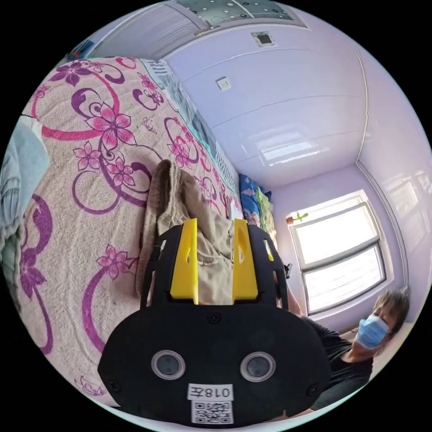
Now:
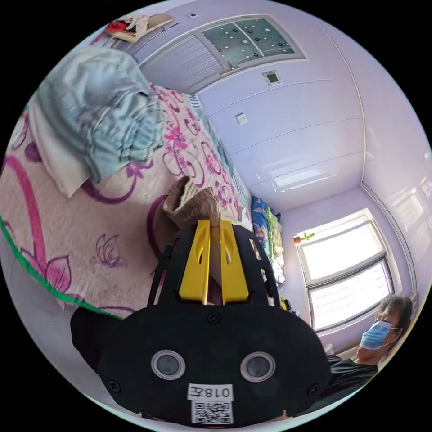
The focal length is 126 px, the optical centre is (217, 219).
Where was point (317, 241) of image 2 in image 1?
[310, 222]
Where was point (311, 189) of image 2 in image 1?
[304, 165]
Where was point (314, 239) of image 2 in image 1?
[307, 219]
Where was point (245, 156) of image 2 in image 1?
[229, 129]
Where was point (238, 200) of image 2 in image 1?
[225, 187]
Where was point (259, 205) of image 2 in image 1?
[248, 186]
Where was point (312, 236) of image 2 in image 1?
[306, 217]
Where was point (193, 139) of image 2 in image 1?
[148, 117]
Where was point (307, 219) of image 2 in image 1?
[300, 198]
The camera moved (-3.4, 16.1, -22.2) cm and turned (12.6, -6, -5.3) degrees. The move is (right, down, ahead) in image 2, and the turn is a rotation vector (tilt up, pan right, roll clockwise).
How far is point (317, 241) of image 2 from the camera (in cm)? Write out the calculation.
Match in image 1: (310, 222)
Lens distortion: too large to triangulate
Depth ≈ 163.0 cm
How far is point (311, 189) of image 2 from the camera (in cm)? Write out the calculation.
Match in image 1: (304, 165)
Lens distortion: too large to triangulate
Depth ≈ 173.7 cm
